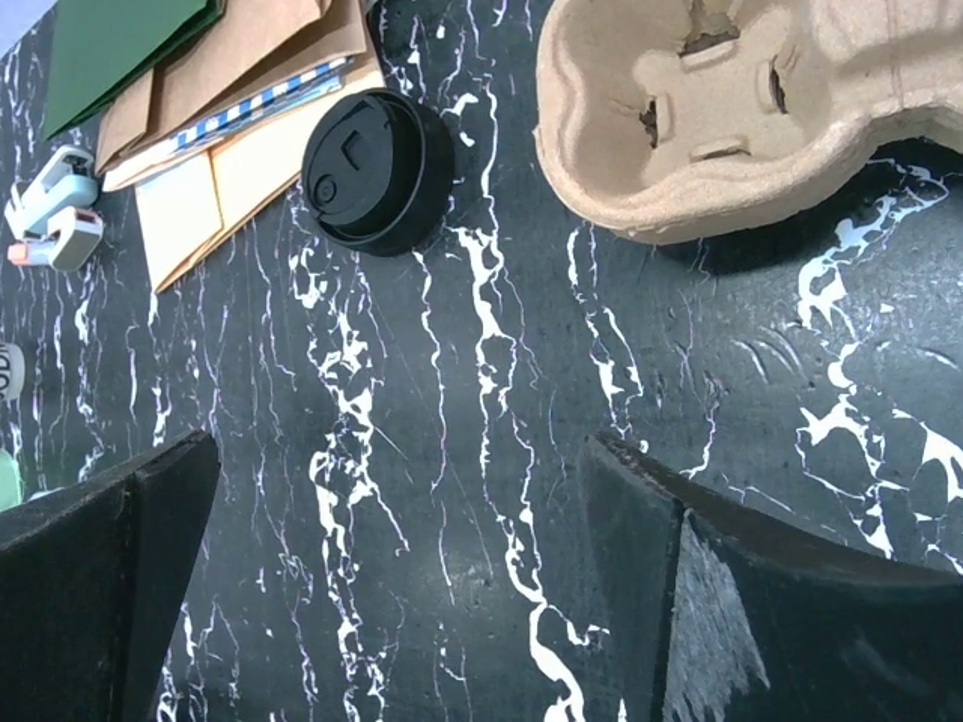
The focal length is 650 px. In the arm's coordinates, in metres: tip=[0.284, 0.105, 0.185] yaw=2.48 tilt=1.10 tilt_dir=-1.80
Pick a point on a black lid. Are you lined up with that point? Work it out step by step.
Black lid: at (379, 146)
Going straight down, the gripper lands at: (657, 429)
Gap right in the picture ≈ -0.123 m
Gap up in the picture ≈ 0.145 m
Picture right, in the arm's axes = (cos(yaw), sin(yaw)) = (cos(2.48), sin(2.48)) = (-0.789, 0.614)
Picture up, in the arm's axes = (-sin(yaw), cos(yaw)) = (-0.614, -0.789)
Move = gap right × picture right + gap up × picture up = -0.123 × (-0.789, 0.614) + 0.145 × (-0.614, -0.789) = (0.008, -0.190) m
New position = tip + move = (0.284, 0.105) + (0.008, -0.190) = (0.292, -0.085) m
Distance to move = √(0.008² + (-0.190)²) = 0.190 m
Lined up (within 0.02 m)? 0.190 ≥ 0.02, so no
